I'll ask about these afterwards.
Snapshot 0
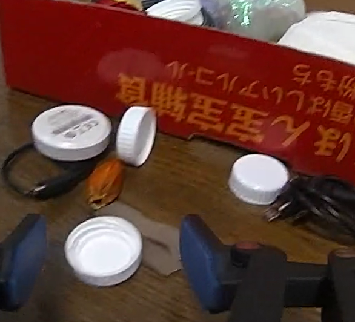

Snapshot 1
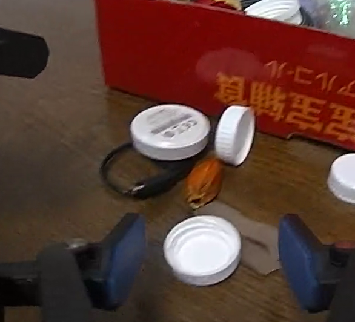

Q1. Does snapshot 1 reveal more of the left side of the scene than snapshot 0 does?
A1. Yes.

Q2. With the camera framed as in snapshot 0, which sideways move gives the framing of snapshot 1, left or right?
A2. Left.

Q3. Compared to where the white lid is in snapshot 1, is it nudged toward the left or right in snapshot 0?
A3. Left.

